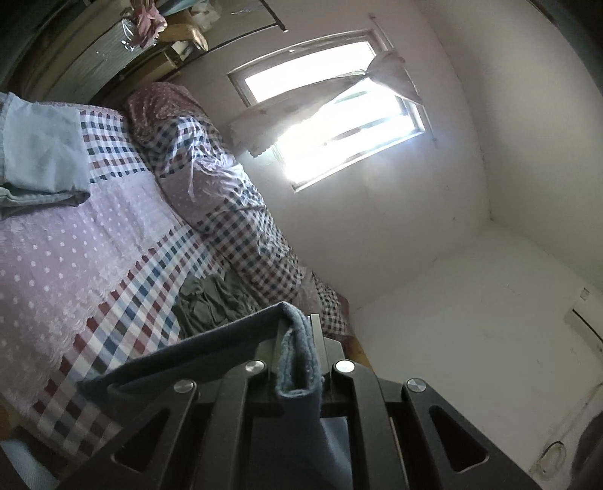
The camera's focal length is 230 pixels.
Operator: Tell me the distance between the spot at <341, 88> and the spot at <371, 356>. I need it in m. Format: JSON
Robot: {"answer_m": 1.87}
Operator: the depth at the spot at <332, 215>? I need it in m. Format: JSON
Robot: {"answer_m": 1.62}
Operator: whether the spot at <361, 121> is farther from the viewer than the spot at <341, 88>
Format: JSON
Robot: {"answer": true}
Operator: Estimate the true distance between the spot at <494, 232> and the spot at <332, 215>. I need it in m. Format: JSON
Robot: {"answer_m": 1.84}
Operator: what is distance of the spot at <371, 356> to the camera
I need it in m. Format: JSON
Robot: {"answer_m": 1.55}
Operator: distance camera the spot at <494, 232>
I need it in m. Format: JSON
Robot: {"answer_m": 1.78}
